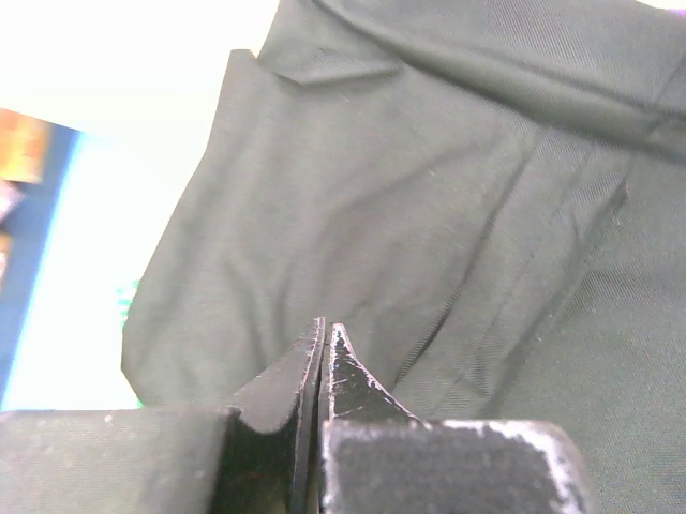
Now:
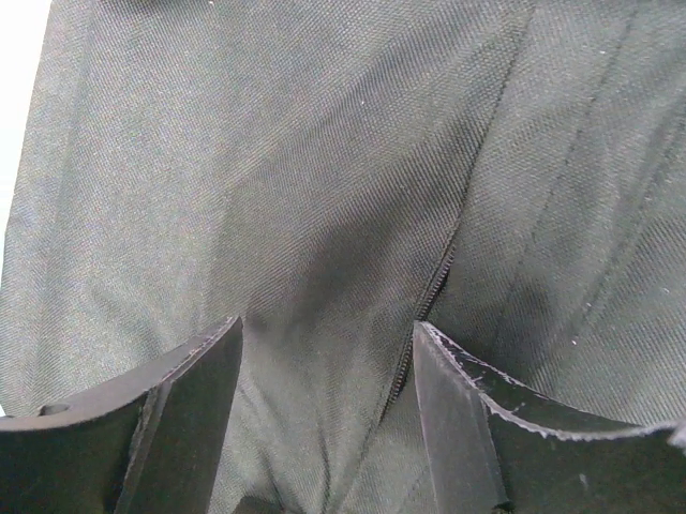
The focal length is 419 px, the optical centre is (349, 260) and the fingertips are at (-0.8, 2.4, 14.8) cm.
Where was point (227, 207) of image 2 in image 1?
[326, 221]
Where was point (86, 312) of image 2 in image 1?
[212, 272]
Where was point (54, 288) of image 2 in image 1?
[194, 253]
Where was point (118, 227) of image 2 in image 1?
[249, 221]
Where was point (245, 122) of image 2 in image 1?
[351, 171]
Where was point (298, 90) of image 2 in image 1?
[390, 159]
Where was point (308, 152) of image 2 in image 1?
[389, 196]
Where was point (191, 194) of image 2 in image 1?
[303, 209]
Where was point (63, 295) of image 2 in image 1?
[199, 258]
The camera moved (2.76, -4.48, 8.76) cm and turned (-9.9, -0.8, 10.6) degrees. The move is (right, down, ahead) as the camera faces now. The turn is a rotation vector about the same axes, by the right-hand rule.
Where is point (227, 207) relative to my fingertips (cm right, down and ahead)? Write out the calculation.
Match in image 1: (326, 221)
Lens distortion: small
Without the rotation = (326, 221) rotated by (9.9, 0.8, -10.6) degrees = (317, 151)
Parallax in x = 317 - 227 = 90 px
Pixels from centre = 317 - 349 = -32 px
Depth = (focal length × move right - pixels from centre × move ahead) / parallax = (419 × 2.76 - (-32) × 8.76) / 90 = (1156.44 - (-280.32)) / 90 = 1436.76 / 90 = 16.0 cm
Right of the camera = (x - centre x) × depth / focal length = (227 - 349) × 16.0 / 419 = -4.7 cm
Down from the camera = (y - centre y) × depth / focal length = (207 - 260) × 16.0 / 419 = -2.0 cm
From the fingertips = (right, down, depth) - fingertips = (-4.7, -2.0, 16.0) - (-0.8, 2.4, 14.8) = (-3.9, -4.4, 1.2) cm
Between the fingers? no
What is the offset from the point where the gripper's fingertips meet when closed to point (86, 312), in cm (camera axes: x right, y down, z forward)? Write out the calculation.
Match in image 1: (212, 272)
Lens distortion: small
Without the rotation = (212, 272) rotated by (9.9, 0.8, -10.6) degrees = (216, 224)
Parallax in x = 216 - 86 = 130 px
Pixels from centre = 216 - 349 = -133 px
Depth = (focal length × move right - pixels from centre × move ahead) / parallax = (419 × 2.76 - (-133) × 8.76) / 130 = (1156.44 - (-1165.08)) / 130 = 2321.52 / 130 = 17.9 cm
Right of the camera ≈ -11.4 cm
Down from the camera ≈ 2.2 cm
From the fingertips = (right, down, depth) - fingertips = (-11.4, 2.2, 17.9) - (-0.8, 2.4, 14.8) = (-10.6, -0.2, 3.1) cm
Between the fingers? no
